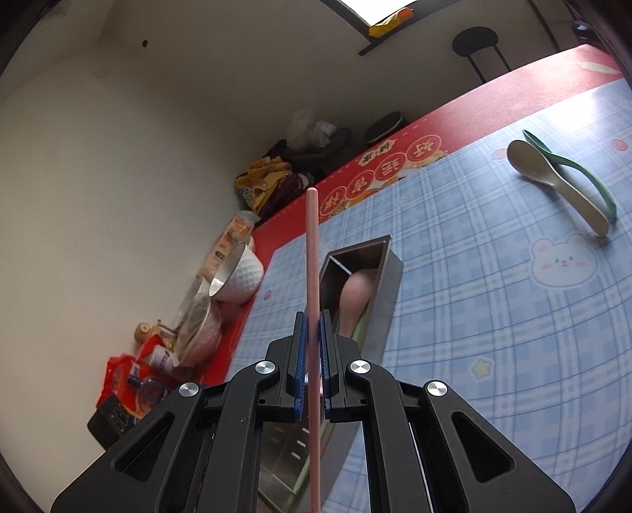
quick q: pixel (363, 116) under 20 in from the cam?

no

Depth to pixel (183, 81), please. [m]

1.008 m

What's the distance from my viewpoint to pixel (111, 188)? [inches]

26.0 in

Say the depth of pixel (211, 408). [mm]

61 mm

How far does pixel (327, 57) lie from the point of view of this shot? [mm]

849 mm

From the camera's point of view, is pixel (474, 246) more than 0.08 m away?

yes

